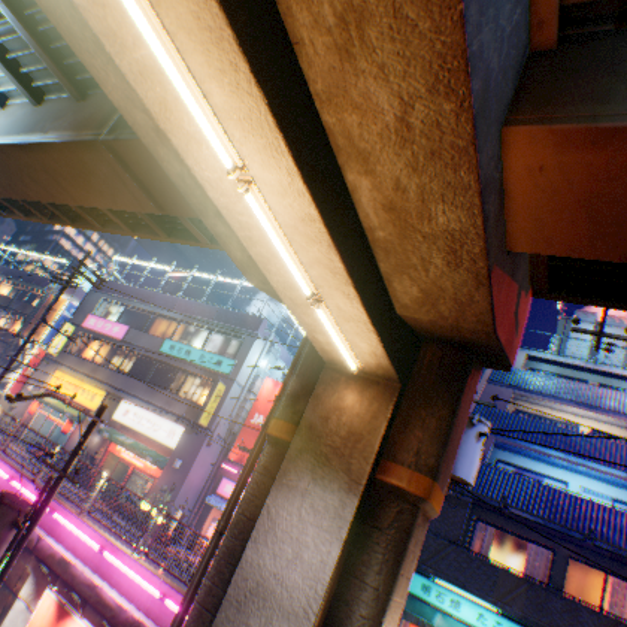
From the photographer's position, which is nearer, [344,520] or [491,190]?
[491,190]

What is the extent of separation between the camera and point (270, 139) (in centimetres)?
441

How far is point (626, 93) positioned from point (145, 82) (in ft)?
15.2

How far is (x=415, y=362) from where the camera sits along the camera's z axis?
9.34m

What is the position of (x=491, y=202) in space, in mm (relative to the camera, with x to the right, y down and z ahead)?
(1901, -1230, 5484)

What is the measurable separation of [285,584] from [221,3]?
7.86 meters

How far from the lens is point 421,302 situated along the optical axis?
287 inches

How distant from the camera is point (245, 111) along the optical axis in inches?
166

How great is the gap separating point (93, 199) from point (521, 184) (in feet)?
30.3

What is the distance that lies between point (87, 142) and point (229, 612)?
867 centimetres

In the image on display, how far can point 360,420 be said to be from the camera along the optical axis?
8.74m

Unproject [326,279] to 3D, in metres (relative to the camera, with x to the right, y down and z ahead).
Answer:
(0.13, -0.46, 6.47)

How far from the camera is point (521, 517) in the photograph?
18448mm

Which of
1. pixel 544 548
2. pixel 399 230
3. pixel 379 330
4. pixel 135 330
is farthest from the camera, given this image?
pixel 135 330

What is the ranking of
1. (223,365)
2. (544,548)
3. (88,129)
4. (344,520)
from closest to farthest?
(344,520) → (88,129) → (544,548) → (223,365)

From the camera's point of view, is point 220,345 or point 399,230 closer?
point 399,230

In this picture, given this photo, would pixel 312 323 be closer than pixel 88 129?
Yes

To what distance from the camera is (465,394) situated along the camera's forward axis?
924cm

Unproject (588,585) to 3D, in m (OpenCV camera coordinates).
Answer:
(9.34, 9.40, 18.42)

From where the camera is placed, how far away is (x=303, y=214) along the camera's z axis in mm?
5299

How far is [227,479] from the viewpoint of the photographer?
26128mm

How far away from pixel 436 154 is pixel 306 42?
160cm

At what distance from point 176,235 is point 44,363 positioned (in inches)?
954
